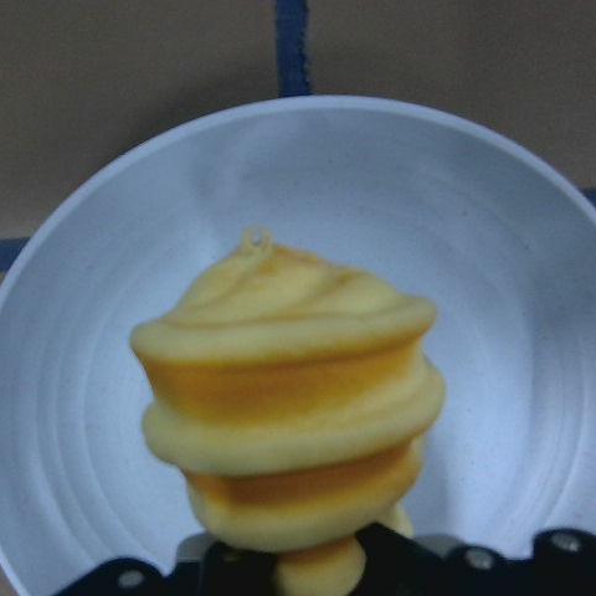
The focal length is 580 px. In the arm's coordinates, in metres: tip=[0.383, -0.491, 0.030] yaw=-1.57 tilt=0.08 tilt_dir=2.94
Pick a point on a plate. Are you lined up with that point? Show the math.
Plate: pixel (404, 191)
Where the gripper would land: (276, 452)
Offset right in the picture ≈ 0.037 m
Offset up in the picture ≈ 0.085 m
Picture right, in the arm's axes = (cos(yaw), sin(yaw)) = (cos(-1.57), sin(-1.57)) = (0.001, -1.000)
Picture up, in the arm's axes = (-sin(yaw), cos(yaw)) = (1.000, 0.001)
Move = offset right × picture right + offset up × picture up = 0.037 × (0.001, -1.000) + 0.085 × (1.000, 0.001) = (0.085, -0.037) m
New position = tip + move = (0.383, -0.491) + (0.085, -0.037) = (0.468, -0.528) m
Distance to move = √(0.085² + (-0.037)²) = 0.093 m
Lined up (within 0.02 m)? 0.093 ≥ 0.02, so no
